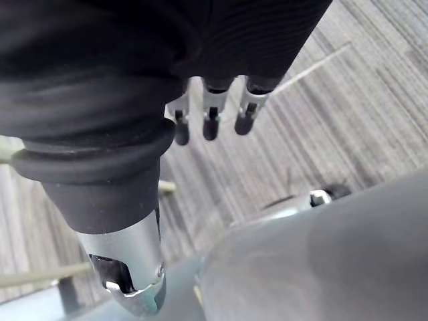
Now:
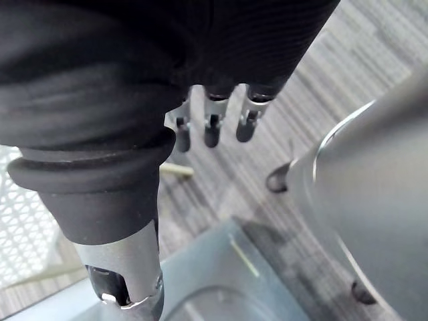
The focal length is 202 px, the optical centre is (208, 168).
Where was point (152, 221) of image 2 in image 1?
on the gripper
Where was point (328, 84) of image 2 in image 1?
[342, 107]
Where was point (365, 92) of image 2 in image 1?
[387, 123]
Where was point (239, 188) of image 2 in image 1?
[223, 216]
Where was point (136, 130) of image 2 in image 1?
on the gripper
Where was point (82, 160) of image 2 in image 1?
on the gripper
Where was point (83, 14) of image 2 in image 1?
on the gripper
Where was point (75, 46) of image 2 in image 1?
on the gripper
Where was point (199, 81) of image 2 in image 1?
on the gripper
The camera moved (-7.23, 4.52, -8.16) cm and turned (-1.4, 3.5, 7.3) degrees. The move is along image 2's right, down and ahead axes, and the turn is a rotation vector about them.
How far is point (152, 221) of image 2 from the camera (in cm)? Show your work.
Same point in image 1: it moves with the camera, so can't triangulate
Depth ≈ 6.9 cm
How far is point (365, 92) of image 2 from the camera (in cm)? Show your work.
Same point in image 1: (387, 123)
Lens distortion: small
Corrected for the turn = (387, 123) rotated by (1.4, -3.5, -7.3) degrees = (360, 99)
Parallax in y = 99 - 92 = 7 px, too small to triangulate
Depth ≈ 51.3 cm
